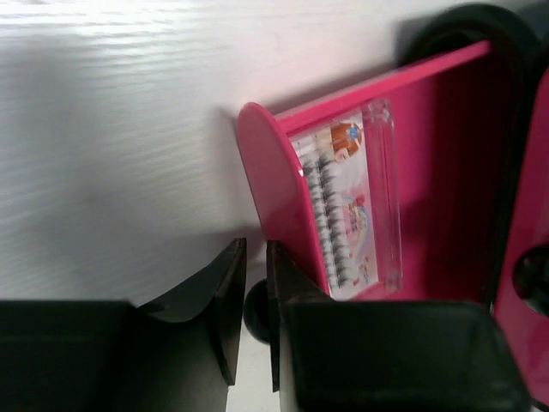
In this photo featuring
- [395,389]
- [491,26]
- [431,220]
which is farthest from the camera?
[431,220]

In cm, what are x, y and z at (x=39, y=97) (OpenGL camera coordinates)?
(-7.0, 3.4, -10.2)

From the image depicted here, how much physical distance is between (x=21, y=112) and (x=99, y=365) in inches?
3.97

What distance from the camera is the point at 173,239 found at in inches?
5.53

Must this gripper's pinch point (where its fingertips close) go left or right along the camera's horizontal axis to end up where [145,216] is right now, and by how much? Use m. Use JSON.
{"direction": "left", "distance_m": 0.042}

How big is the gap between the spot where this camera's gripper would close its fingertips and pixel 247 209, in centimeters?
1.8

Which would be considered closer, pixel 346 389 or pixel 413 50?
pixel 346 389

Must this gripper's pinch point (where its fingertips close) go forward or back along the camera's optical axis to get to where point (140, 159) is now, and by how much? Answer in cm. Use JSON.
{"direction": "back", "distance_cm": 2.6}

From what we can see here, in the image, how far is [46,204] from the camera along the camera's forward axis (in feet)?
0.37

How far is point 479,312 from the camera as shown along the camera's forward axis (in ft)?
0.11

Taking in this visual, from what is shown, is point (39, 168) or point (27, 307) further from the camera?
point (39, 168)

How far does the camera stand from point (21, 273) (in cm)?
11.5

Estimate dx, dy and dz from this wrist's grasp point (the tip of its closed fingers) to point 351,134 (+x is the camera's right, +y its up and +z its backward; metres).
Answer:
(0.044, 0.051, -0.006)

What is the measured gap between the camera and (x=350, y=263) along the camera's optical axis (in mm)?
186

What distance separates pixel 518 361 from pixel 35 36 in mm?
243

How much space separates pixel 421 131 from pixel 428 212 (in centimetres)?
5.3

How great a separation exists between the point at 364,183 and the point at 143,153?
10.6 cm

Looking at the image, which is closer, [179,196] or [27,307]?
[27,307]

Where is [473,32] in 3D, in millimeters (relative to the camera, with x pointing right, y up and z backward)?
(84, 72, -135)

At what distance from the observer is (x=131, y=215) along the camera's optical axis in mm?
128

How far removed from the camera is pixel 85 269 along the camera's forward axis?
0.413ft

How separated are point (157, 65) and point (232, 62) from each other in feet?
0.09

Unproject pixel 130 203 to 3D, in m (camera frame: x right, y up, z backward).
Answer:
(-0.052, 0.002, -0.127)

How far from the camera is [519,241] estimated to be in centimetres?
14.5

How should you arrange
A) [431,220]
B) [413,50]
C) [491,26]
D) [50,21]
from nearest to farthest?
[50,21] → [491,26] → [413,50] → [431,220]

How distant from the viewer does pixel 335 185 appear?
6.40 inches

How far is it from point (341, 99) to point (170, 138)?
0.07 m
